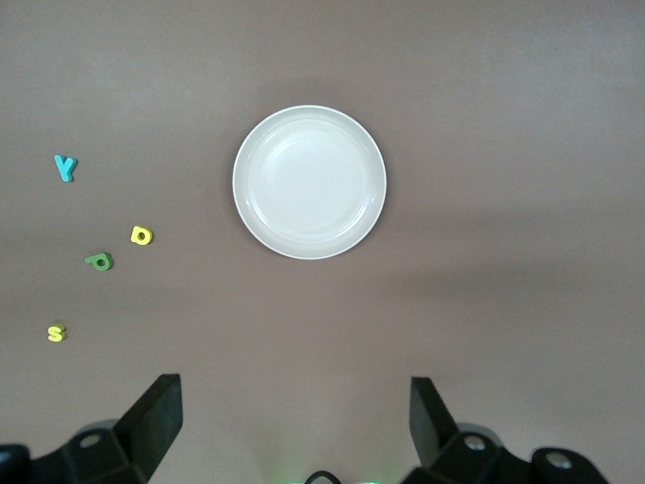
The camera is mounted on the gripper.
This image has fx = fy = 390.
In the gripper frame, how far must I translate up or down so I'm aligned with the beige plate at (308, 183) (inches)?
up by 4
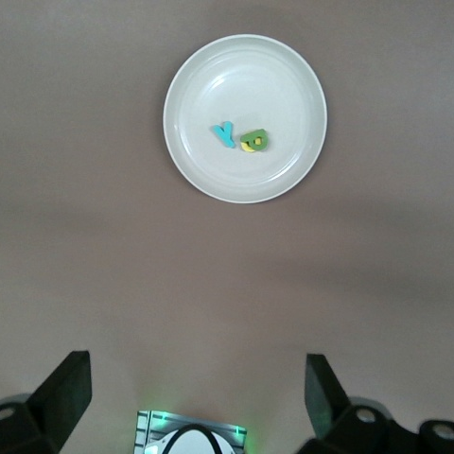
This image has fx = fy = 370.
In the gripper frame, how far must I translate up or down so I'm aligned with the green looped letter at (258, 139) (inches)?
up by 5
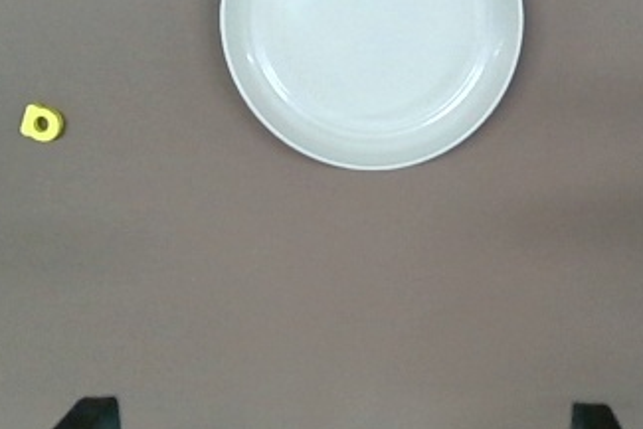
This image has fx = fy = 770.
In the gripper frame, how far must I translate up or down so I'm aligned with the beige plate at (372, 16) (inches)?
up by 4
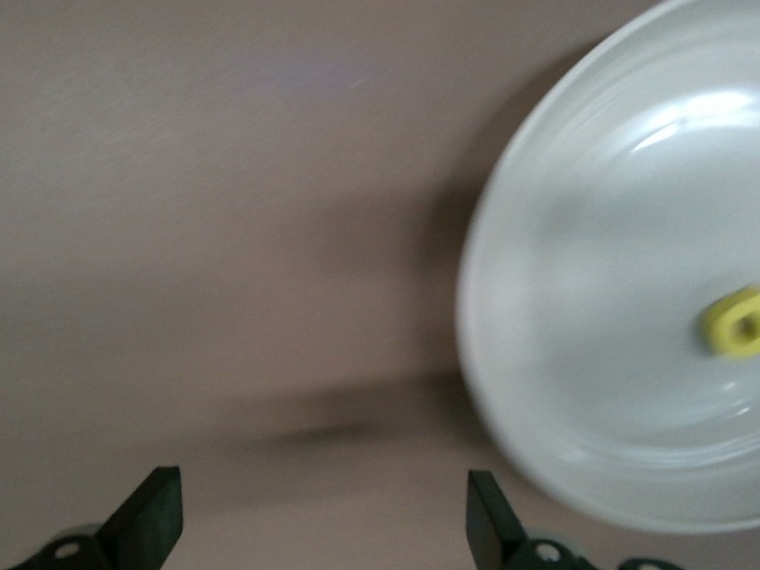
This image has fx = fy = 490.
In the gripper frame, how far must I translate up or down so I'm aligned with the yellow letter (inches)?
up by 2
